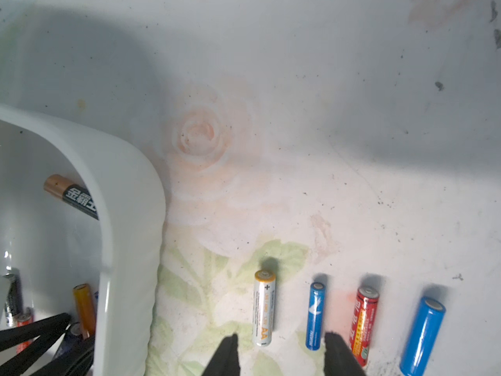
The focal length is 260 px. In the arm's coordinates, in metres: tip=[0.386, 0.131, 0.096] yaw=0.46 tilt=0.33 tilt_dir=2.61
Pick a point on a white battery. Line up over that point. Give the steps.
White battery: at (264, 292)
Going straight down, the gripper lands at: (298, 249)
Error right in the picture ≈ -0.021 m
Error up in the picture ≈ -0.024 m
Picture right, in the arm's axes = (cos(yaw), sin(yaw)) = (cos(0.46), sin(0.46)) = (0.896, 0.444)
Picture up, in the arm's axes = (-sin(yaw), cos(yaw)) = (-0.444, 0.896)
Move = error right · picture right + error up · picture up = -0.021 · (0.896, 0.444) + (-0.024) · (-0.444, 0.896) = (-0.008, -0.031) m
Target = tip + move = (0.386, 0.131) + (-0.008, -0.031) = (0.378, 0.100) m
Length of the move = √((-0.008)² + (-0.031)²) = 0.032 m
Lined up to begin with (within 0.02 m)? 0.032 ≥ 0.02, so no
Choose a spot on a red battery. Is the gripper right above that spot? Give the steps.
Red battery: at (366, 305)
Going straight down, the gripper lands at: (298, 249)
Error right in the picture ≈ 0.044 m
Error up in the picture ≈ -0.026 m
Picture right, in the arm's axes = (cos(yaw), sin(yaw)) = (cos(0.46), sin(0.46)) = (0.896, 0.444)
Picture up, in the arm's axes = (-sin(yaw), cos(yaw)) = (-0.444, 0.896)
Move = error right · picture right + error up · picture up = 0.044 · (0.896, 0.444) + (-0.026) · (-0.444, 0.896) = (0.051, -0.004) m
Target = tip + move = (0.386, 0.131) + (0.051, -0.004) = (0.437, 0.127) m
Length of the move = √(0.051² + (-0.004)²) = 0.051 m
Lined up (within 0.02 m)? 0.051 ≥ 0.02, so no
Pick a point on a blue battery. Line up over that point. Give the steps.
Blue battery: at (431, 311)
Going straight down, the gripper lands at: (298, 249)
Error right in the picture ≈ 0.081 m
Error up in the picture ≈ -0.027 m
Picture right, in the arm's axes = (cos(yaw), sin(yaw)) = (cos(0.46), sin(0.46)) = (0.896, 0.444)
Picture up, in the arm's axes = (-sin(yaw), cos(yaw)) = (-0.444, 0.896)
Move = error right · picture right + error up · picture up = 0.081 · (0.896, 0.444) + (-0.027) · (-0.444, 0.896) = (0.085, 0.012) m
Target = tip + move = (0.386, 0.131) + (0.085, 0.012) = (0.471, 0.143) m
Length of the move = √(0.085² + 0.012²) = 0.086 m
Lined up to begin with (within 0.02 m)? 0.086 ≥ 0.02, so no
